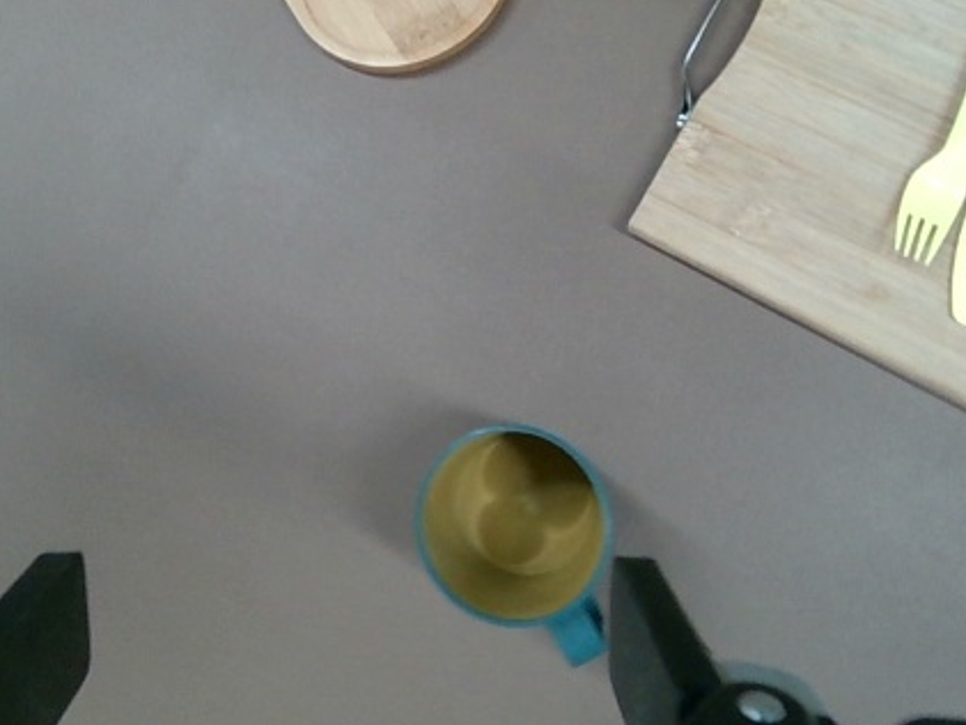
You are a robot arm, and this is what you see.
Where's the cup at pixel (x=512, y=503) relative to the claw, left or right? Reply in plain English.
The cup at pixel (x=512, y=503) is positioned to the gripper's right.
find the forward offset of the cup at pixel (x=512, y=503) from the fingertips along the approach axis
Give it in centimeters. Reply in plain English.
The gripper's remaining advance to be level with the cup at pixel (x=512, y=503) is 28.2 cm.
